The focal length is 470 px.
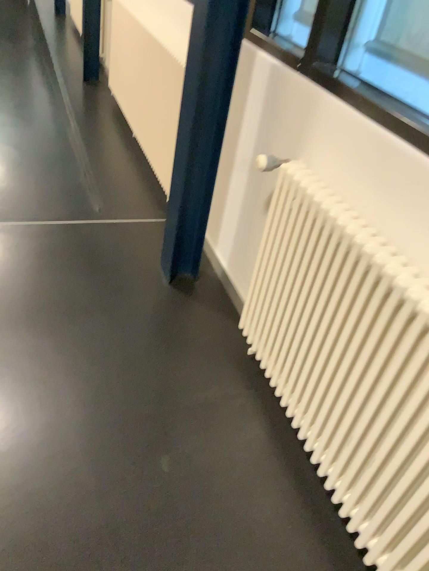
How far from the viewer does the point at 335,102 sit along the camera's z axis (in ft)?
4.90

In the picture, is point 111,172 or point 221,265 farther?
point 111,172

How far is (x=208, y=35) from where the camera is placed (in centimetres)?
176

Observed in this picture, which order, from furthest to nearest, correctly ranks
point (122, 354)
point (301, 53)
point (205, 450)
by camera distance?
point (122, 354)
point (301, 53)
point (205, 450)

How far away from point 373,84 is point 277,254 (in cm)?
66

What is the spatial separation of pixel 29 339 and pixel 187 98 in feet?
3.82

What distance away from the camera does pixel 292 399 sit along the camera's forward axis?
1.68 metres

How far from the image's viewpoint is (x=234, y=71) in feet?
6.72

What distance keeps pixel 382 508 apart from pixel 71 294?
1498 mm

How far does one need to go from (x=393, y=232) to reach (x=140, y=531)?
3.61ft

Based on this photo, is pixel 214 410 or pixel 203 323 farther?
pixel 203 323

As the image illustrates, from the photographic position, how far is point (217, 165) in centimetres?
225

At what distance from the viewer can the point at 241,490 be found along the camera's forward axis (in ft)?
4.97

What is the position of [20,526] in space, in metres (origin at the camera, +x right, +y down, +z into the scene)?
(-0.54, 0.69, 1.33)

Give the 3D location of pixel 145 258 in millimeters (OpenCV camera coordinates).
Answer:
(-354, -107, 2457)

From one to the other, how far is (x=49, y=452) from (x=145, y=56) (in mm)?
2767

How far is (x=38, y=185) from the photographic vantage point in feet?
9.69

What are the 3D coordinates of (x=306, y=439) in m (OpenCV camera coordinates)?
(0.32, 0.55, 1.63)

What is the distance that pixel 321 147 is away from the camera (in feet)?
5.19

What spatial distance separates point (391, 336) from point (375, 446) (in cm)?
33

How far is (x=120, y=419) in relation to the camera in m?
1.66

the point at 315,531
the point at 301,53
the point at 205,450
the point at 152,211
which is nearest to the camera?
the point at 315,531

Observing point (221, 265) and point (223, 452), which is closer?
point (223, 452)
